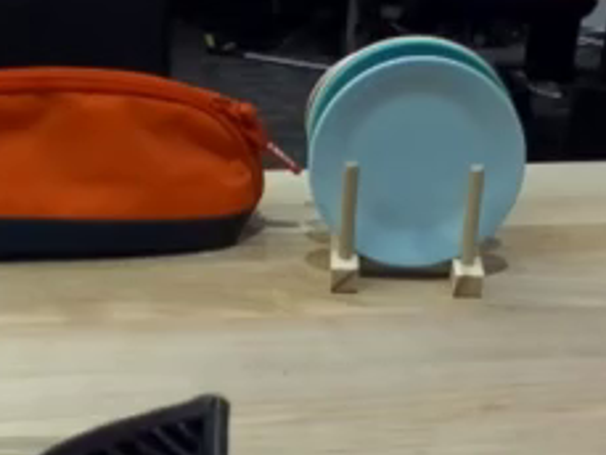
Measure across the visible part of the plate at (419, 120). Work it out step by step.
True size ≈ 11.2 cm
Edge pixels: (310, 161), (522, 161)
Size in the image = 522 - 310 = 212 px
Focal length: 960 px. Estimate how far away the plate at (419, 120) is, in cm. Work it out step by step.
Distance from the camera = focal length · true size / size in the image = 960 · 11.2 / 212 = 50.7 cm
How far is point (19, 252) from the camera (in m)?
0.57
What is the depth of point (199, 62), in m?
3.33
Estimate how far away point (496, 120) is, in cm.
50.5
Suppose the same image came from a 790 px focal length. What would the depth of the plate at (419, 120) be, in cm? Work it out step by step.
Distance from the camera = focal length · true size / size in the image = 790 · 11.2 / 212 = 41.7 cm
